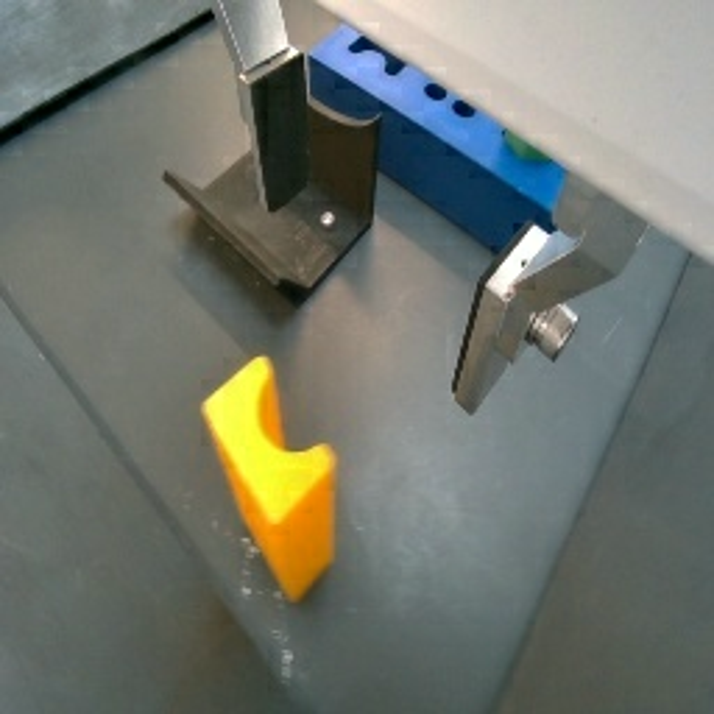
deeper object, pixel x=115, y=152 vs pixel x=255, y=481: Pixel x=115, y=152
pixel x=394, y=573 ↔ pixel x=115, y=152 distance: 35.5 cm
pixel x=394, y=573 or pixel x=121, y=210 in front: Pixel x=394, y=573
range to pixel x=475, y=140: 32.6 cm
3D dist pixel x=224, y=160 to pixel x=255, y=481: 29.0 cm
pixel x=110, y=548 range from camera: 20.8 cm
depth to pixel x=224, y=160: 38.3 cm
